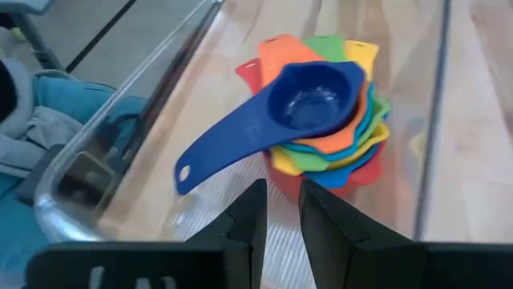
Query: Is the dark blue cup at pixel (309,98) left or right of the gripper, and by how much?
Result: 1.9 cm right to line up with the dark blue cup at pixel (309,98).
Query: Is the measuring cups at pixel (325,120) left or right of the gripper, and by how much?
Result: 2.7 cm right to line up with the measuring cups at pixel (325,120).
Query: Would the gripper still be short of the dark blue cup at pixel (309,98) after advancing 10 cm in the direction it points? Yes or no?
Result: no
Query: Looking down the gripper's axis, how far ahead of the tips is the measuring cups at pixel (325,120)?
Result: It's 4.8 cm.
